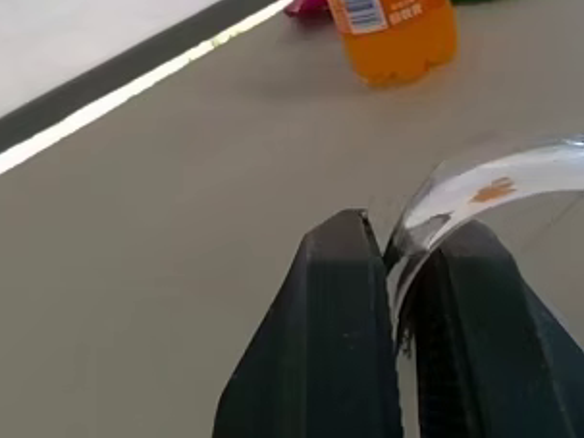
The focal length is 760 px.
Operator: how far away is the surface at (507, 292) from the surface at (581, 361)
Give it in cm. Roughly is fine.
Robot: 1 centimetre
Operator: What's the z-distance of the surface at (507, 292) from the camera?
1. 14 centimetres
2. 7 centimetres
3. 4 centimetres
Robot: 2
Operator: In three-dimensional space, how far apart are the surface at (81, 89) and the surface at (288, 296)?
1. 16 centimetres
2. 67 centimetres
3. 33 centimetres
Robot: 2
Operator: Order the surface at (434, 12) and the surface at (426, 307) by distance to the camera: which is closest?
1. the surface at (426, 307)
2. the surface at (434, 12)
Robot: 1
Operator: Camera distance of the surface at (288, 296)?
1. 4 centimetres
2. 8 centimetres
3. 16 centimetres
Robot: 2
